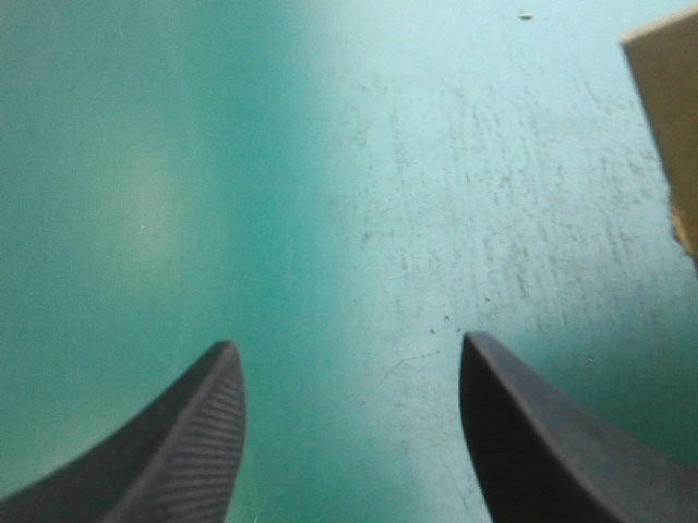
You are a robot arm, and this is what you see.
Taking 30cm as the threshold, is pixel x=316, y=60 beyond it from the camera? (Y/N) Y
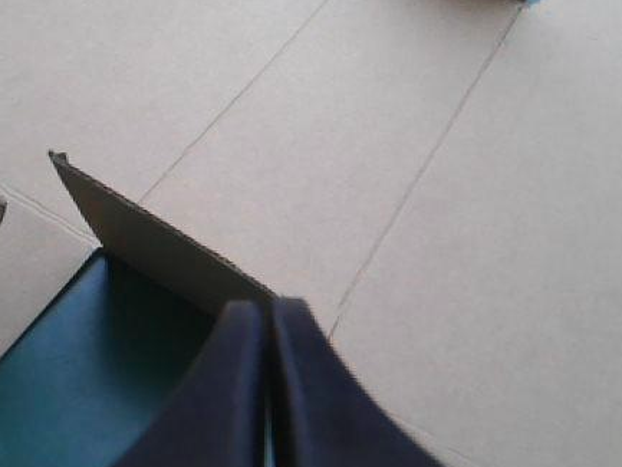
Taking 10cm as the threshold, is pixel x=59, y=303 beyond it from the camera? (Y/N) Y
